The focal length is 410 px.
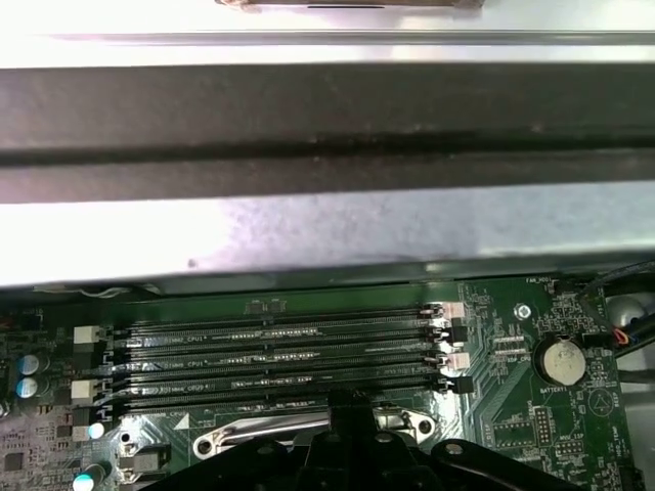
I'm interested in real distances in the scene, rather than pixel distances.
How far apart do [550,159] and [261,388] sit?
15.8cm

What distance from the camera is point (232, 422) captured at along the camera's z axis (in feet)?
0.555

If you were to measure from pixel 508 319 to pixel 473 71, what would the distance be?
17.4cm

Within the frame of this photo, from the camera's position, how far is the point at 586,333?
19.0cm

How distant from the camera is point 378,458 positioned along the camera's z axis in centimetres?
9.9

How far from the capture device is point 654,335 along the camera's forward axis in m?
0.200

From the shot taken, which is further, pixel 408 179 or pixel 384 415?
pixel 384 415

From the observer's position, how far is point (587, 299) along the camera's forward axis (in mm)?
193

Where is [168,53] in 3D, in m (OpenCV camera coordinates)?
(-0.085, -0.106, 0.218)

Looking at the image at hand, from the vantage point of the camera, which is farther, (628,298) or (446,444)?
(628,298)

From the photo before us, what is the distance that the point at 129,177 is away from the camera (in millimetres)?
34

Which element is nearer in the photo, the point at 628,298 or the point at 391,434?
the point at 391,434

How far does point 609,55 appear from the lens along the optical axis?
24.2cm

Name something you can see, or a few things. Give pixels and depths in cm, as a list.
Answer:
- case wall (308, 235): 3.5 cm
- coin battery (562, 358): 18.1 cm

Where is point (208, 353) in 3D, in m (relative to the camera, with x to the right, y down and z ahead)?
(-0.050, 0.044, 0.172)

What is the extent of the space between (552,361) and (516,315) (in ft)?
0.081

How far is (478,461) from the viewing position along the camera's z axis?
0.324 feet

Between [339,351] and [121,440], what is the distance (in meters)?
0.097
